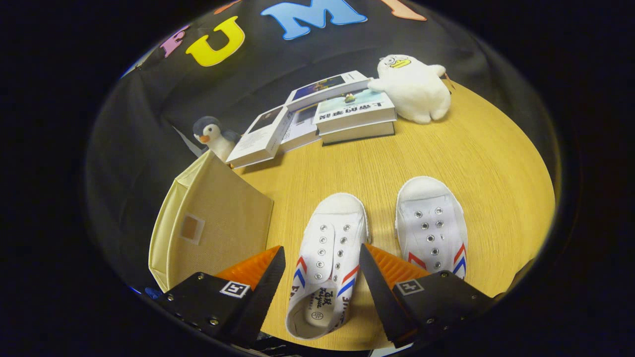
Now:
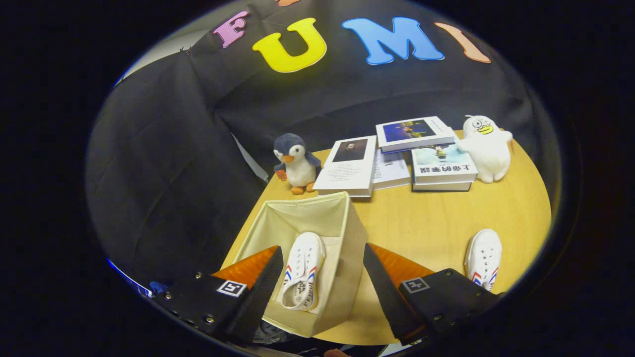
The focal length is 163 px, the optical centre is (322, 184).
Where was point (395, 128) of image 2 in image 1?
[307, 89]
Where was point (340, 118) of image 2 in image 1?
[265, 94]
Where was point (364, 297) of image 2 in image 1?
hidden
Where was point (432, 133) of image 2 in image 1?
[342, 82]
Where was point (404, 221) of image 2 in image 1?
[309, 179]
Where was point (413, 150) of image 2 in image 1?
[320, 103]
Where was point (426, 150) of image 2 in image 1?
[335, 99]
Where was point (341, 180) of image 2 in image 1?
[247, 148]
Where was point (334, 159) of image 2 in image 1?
[250, 131]
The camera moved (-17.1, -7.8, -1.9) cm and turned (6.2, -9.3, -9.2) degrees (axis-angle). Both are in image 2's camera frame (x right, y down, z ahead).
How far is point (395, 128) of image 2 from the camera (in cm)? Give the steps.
Same point in image 1: (307, 89)
Lens distortion: too large to triangulate
Depth by eye ≈ 49.2 cm
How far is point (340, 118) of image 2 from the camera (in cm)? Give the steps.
Same point in image 1: (265, 94)
Lens distortion: too large to triangulate
Depth by eye ≈ 71.7 cm
